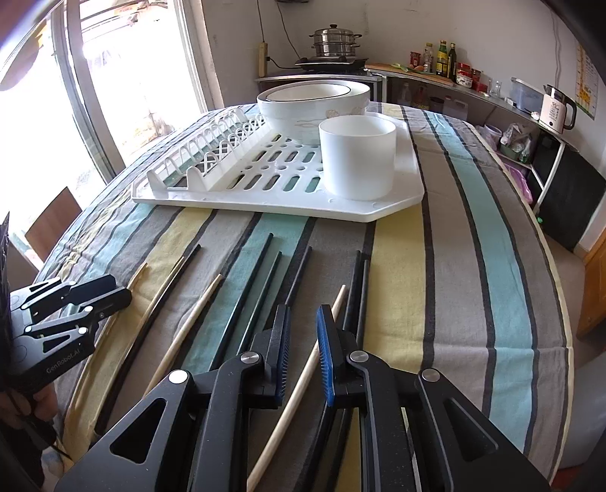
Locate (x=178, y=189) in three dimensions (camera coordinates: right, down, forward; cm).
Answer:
(-14.9, -7.9, 25.0)

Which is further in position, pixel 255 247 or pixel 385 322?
pixel 255 247

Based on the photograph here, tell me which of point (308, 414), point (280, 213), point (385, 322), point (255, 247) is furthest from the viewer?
point (280, 213)

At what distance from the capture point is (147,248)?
203mm

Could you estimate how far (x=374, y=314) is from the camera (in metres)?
0.14

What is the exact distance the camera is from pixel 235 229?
0.664 feet

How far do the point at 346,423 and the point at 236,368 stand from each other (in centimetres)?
7.7

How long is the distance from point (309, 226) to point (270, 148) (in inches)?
6.50

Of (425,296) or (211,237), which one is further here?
(211,237)

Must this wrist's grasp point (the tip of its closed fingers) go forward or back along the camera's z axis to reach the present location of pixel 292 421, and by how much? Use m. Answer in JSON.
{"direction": "back", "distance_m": 0.025}

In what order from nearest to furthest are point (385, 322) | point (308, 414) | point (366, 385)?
point (366, 385)
point (308, 414)
point (385, 322)

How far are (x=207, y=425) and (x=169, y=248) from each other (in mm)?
191

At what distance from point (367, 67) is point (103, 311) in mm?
1230

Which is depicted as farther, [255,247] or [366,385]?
[255,247]

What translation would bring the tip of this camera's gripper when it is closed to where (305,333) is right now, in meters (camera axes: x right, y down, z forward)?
(0.001, 0.012, 0.008)

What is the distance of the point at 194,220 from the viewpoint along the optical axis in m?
0.22

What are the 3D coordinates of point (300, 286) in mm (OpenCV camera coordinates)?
(-1, 22, 159)

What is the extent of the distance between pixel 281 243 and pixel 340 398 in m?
0.14

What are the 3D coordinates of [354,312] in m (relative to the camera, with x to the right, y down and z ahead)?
(0.034, 0.037, 0.142)

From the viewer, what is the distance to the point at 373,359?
7.3 centimetres

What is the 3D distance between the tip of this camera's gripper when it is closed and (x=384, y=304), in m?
0.06

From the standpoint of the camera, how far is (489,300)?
0.13m

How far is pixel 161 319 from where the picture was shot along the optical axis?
150 mm

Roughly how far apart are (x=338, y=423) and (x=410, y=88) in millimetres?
1502

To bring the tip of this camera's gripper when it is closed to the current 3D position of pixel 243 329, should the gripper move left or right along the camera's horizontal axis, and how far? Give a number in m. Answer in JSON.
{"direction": "left", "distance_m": 0.038}

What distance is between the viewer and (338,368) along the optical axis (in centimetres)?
7.1

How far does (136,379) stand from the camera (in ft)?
0.39
